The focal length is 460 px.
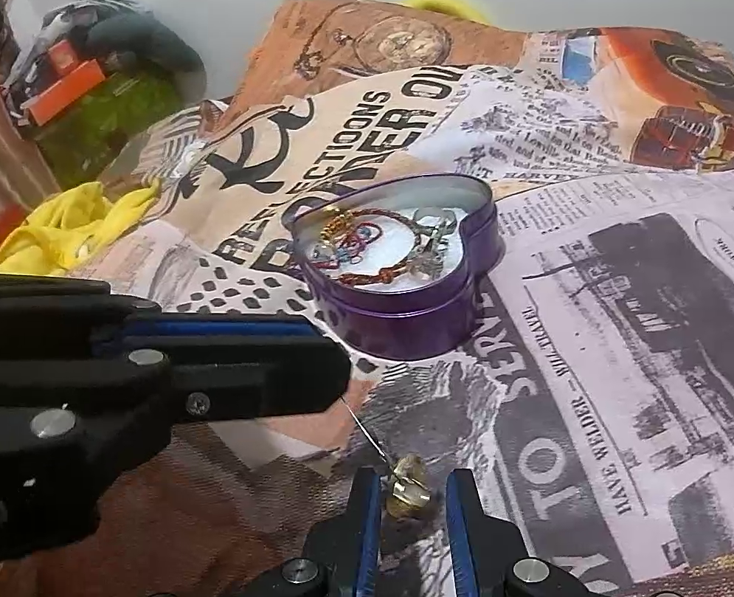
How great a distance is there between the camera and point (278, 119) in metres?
0.36

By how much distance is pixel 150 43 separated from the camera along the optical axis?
1.32 metres

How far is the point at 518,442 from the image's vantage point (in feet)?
0.46

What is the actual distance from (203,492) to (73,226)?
61.1cm

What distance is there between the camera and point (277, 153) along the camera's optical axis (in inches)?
13.40

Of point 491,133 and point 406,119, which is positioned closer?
point 491,133

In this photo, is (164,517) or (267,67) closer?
(164,517)

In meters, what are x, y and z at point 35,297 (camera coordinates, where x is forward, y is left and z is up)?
(0.097, 0.088, 0.004)

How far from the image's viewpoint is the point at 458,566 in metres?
0.08

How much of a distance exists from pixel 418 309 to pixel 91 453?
0.426 feet

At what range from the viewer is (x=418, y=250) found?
0.20m

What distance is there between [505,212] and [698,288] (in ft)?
0.38

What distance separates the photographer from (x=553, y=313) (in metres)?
0.18

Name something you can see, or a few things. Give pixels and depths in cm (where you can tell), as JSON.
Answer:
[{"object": "newspaper-print bedspread", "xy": [678, 342], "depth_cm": 15.1}, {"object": "purple heart-shaped tin", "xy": [412, 316], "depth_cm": 16.8}, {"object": "thin thread", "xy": [368, 430]}, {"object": "gold ring", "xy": [408, 488]}]

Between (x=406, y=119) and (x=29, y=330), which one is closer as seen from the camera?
(x=29, y=330)

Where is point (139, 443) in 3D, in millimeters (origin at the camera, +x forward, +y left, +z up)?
(64, 37, -22)

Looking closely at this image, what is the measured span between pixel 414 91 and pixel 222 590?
36.6cm

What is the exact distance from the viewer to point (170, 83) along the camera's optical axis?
5.081 feet
